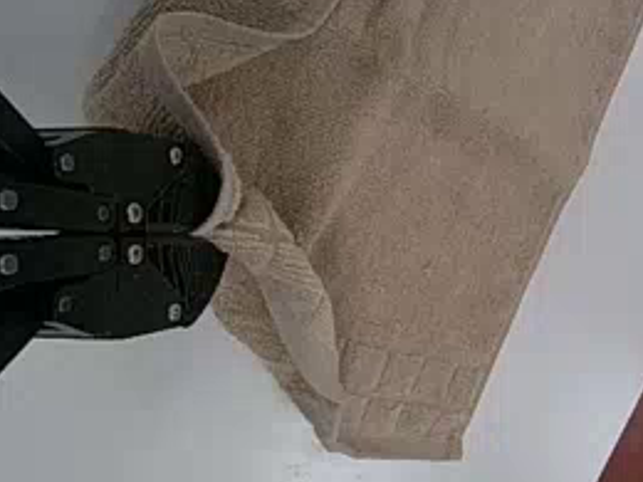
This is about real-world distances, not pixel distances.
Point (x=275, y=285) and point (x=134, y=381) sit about 82 millimetres from each other.
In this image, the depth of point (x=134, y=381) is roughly 260 millimetres.
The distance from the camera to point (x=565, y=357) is 389 millimetres.
